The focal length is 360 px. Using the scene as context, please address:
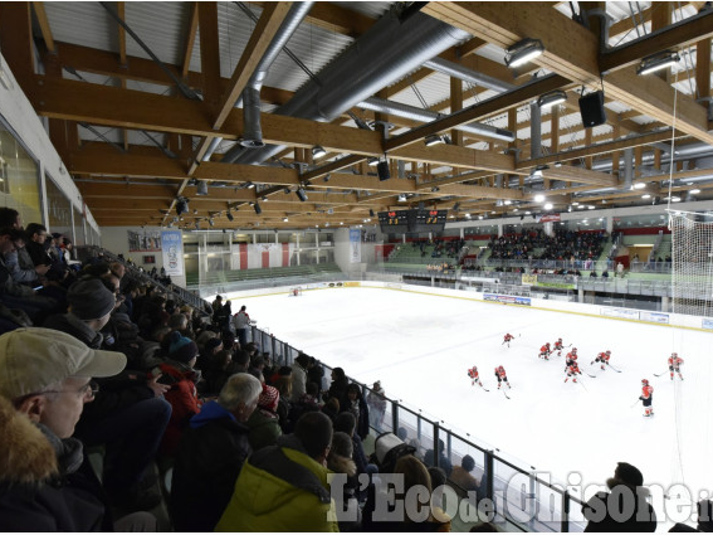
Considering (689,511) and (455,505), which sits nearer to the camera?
(455,505)

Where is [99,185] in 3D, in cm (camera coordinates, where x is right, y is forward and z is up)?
(-691, 955, 220)

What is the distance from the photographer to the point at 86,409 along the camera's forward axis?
1.73m

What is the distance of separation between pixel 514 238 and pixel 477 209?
1033 cm

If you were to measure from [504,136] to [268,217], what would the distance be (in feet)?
60.5

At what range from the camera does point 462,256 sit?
31871 mm

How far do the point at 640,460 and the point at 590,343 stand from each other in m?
7.87

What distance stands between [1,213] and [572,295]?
73.2 ft

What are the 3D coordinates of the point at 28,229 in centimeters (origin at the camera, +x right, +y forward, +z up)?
(-299, 321, 34)

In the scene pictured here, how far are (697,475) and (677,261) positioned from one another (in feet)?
24.4

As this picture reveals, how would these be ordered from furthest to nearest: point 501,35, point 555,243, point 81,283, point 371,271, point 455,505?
point 371,271, point 555,243, point 455,505, point 501,35, point 81,283

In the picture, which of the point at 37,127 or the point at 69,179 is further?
the point at 69,179

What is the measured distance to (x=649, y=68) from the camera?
3.34 meters

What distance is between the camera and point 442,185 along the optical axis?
10742 millimetres

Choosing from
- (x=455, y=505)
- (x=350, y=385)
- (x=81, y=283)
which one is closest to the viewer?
(x=81, y=283)

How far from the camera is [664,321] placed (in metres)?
15.3

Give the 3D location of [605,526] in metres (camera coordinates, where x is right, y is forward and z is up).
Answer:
(1.57, 2.34, -1.63)

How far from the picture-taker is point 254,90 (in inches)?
161

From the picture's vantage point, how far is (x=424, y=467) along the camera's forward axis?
7.20ft

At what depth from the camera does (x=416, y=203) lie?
18.1 metres

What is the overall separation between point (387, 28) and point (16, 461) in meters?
3.98

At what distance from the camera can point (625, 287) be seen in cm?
1787

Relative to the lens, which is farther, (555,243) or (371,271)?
(371,271)
